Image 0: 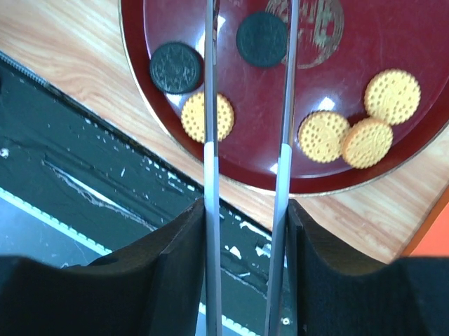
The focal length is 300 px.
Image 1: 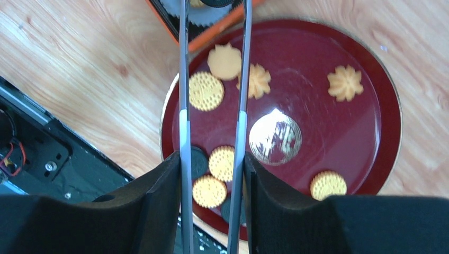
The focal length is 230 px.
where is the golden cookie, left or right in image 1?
right
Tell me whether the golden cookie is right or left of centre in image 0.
right
